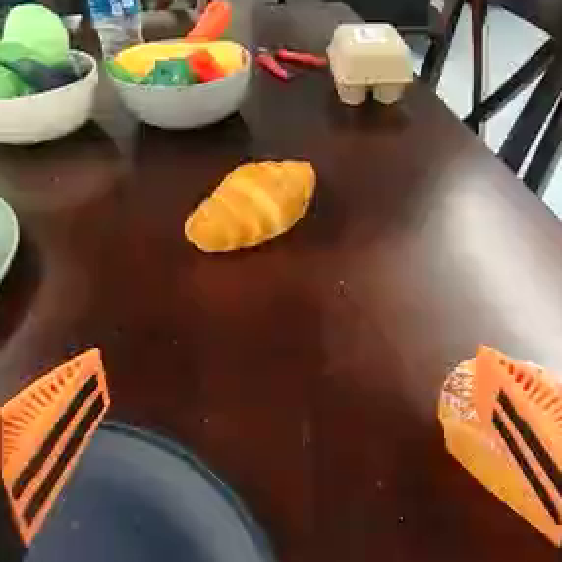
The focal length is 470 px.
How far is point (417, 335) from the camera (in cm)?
30.5
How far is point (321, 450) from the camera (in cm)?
24.6
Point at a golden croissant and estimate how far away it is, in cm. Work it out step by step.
Pixel: (260, 199)
Edge pixels: (225, 178), (280, 233)
Size in pixels = sqrt((280 - 225)^2 + (233 - 178)^2) = 78 px
Actual size ≈ 6.5 cm
Distance = focal length * actual size / size in pixels = 470 * 6.5 / 78 = 39.2 cm
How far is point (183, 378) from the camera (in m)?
0.28
